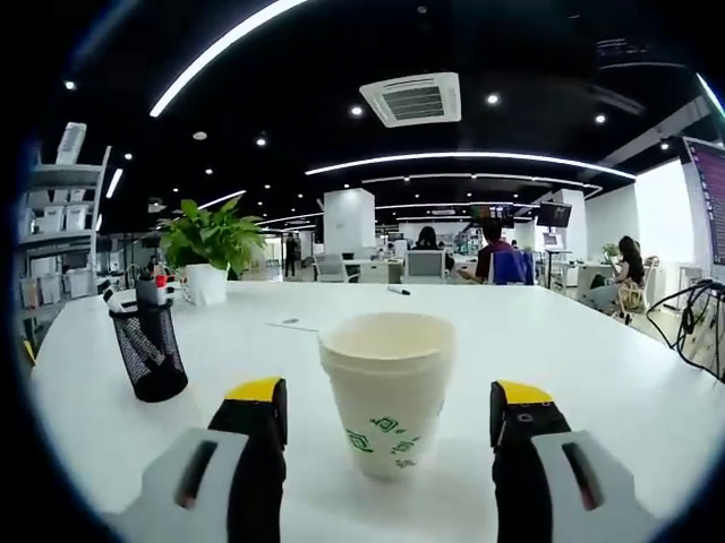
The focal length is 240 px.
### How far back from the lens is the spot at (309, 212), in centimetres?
Estimated at 534.1 centimetres.

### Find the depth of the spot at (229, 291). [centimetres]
About 86.4 centimetres from the camera.

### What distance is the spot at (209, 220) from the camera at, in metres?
Its depth is about 0.582 metres.

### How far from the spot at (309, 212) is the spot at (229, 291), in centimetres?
My estimate is 486.5 centimetres.

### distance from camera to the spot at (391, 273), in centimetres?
It's roughly 324.1 centimetres from the lens.

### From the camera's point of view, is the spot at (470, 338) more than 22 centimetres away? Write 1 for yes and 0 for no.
1

